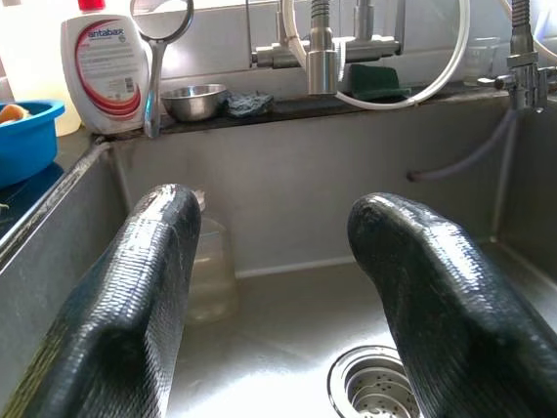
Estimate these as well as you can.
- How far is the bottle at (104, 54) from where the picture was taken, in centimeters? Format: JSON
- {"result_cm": 43.9}
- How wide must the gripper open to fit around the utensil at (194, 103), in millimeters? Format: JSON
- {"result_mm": 75}
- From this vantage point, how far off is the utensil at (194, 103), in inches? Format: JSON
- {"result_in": 18.6}
